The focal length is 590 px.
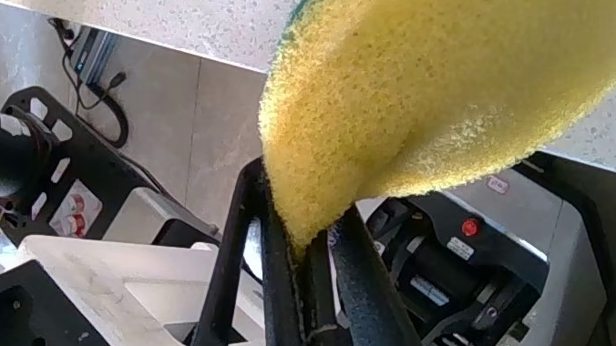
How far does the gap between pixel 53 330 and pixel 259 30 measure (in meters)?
0.255

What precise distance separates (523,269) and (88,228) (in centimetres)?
70.3

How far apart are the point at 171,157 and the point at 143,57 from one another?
0.307 m

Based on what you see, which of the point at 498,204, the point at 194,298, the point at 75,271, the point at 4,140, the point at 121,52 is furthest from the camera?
the point at 121,52

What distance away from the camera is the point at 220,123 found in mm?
1577

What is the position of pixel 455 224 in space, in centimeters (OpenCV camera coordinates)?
(24.3, 8.7, 102.3)

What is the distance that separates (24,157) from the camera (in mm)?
566

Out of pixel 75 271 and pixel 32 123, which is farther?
pixel 32 123

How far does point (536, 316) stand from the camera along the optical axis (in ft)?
3.196

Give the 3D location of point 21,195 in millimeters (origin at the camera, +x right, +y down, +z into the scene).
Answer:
(-300, 23, 582)

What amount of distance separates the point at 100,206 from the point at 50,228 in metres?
0.073

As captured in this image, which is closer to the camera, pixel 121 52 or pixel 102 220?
pixel 102 220

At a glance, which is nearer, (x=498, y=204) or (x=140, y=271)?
(x=140, y=271)

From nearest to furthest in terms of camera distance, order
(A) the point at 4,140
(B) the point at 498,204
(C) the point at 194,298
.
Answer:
(C) the point at 194,298, (A) the point at 4,140, (B) the point at 498,204

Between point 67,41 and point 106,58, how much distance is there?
0.157 metres

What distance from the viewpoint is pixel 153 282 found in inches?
14.09

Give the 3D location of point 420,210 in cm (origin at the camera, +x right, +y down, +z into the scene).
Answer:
(19.5, 6.8, 107.5)

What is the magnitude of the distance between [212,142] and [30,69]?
0.884 metres

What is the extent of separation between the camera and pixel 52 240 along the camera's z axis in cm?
31.3

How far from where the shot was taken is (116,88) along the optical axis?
1789 millimetres

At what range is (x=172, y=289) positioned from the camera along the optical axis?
0.377 metres

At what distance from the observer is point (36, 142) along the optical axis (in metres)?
0.584

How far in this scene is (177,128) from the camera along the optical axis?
1.669m
